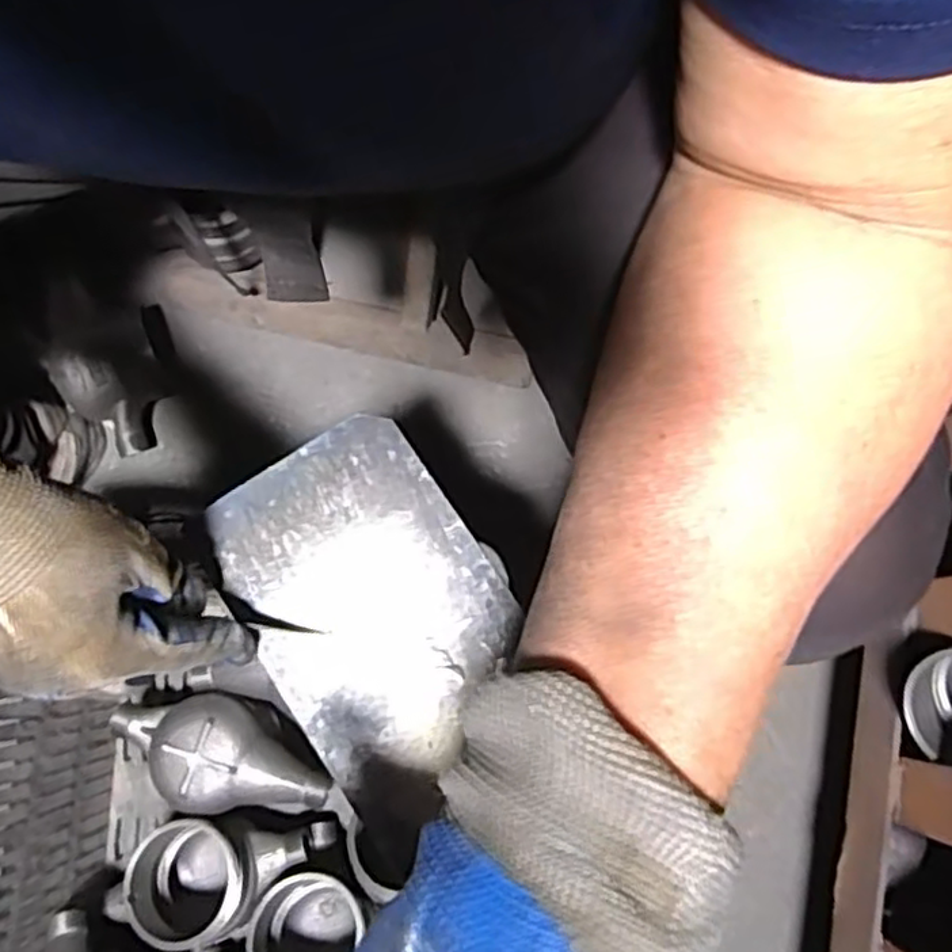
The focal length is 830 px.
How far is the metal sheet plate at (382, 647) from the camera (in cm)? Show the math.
Edges: (220, 498), (431, 812)
True size ≈ 18.6 cm
Apparent size = sqrt((431 - 220)^2 + (812 - 498)^2) = 378 px
Depth = focal length * true size / apparent size = 830 * 18.6 / 378 = 40.8 cm
